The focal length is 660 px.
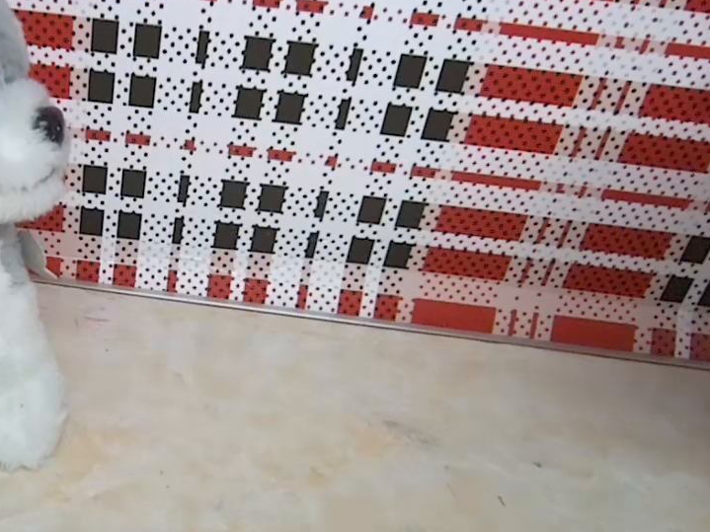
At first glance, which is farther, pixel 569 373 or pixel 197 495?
pixel 569 373

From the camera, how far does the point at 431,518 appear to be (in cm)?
36.2

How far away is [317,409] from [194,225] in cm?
18.5

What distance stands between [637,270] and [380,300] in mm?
201

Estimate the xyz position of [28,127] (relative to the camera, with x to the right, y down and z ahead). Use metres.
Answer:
(-0.125, -0.051, 0.236)

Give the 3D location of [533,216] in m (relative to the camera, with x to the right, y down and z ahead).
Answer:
(0.126, -0.036, 0.596)

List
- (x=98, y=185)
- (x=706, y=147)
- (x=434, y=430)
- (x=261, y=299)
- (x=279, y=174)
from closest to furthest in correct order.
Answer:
(x=434, y=430) → (x=98, y=185) → (x=279, y=174) → (x=261, y=299) → (x=706, y=147)

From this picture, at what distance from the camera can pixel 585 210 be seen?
0.605 meters

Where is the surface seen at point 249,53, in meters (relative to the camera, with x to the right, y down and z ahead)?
(-0.076, -0.142, 0.479)

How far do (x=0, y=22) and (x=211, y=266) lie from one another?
32.3 cm

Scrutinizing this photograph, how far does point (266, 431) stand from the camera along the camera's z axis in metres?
0.383

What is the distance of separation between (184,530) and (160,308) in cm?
20.3

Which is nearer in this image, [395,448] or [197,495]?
[197,495]

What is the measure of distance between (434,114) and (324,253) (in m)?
0.126

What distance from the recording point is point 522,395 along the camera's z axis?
49.7 cm

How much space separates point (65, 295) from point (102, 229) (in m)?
0.072

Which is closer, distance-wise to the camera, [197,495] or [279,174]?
[197,495]

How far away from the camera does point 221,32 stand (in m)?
0.467

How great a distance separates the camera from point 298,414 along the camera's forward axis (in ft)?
1.337

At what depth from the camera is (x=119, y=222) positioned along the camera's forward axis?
0.505 metres

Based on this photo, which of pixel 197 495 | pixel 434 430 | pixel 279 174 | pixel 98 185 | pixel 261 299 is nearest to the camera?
pixel 197 495

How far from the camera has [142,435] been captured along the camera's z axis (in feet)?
1.141

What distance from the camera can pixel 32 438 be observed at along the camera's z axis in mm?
294
